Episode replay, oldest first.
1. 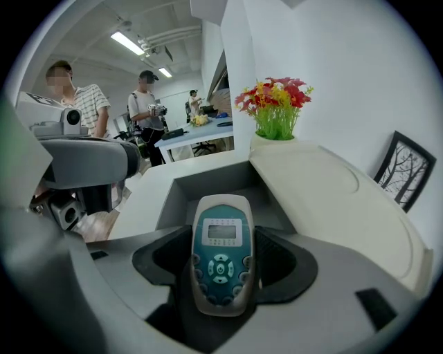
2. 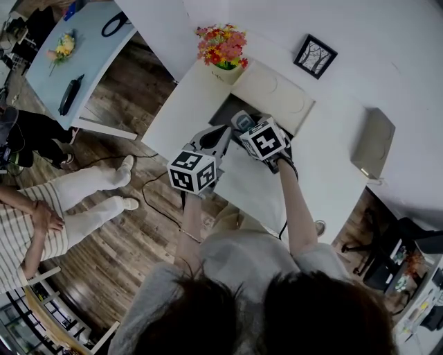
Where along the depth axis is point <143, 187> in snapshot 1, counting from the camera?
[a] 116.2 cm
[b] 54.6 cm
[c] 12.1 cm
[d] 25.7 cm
[d]
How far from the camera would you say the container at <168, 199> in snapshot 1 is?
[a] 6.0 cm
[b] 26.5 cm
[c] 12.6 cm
[c]
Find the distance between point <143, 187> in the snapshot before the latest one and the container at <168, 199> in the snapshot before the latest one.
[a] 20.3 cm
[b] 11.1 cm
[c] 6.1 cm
[a]
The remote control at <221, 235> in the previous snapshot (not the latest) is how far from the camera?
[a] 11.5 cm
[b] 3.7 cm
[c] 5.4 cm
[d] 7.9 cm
[d]
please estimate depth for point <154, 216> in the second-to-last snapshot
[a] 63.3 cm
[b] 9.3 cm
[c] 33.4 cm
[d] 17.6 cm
[d]
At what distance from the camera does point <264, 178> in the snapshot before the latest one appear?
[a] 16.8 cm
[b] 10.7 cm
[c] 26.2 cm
[b]
